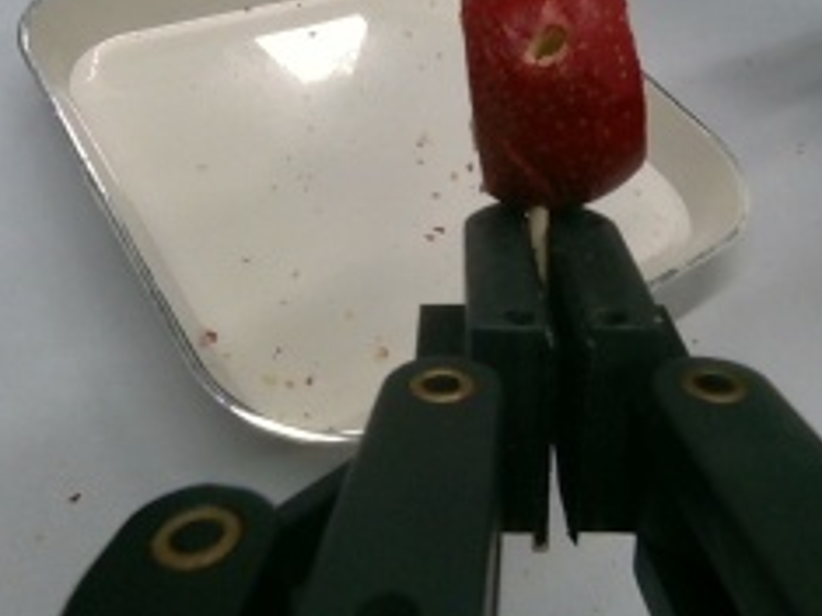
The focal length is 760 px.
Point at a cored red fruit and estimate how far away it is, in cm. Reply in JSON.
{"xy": [543, 19], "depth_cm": 8.8}
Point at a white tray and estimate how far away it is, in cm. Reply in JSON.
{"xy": [250, 68], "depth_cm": 21.1}
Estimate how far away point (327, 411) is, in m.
0.151
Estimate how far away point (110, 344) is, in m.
0.153
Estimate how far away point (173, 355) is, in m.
0.154
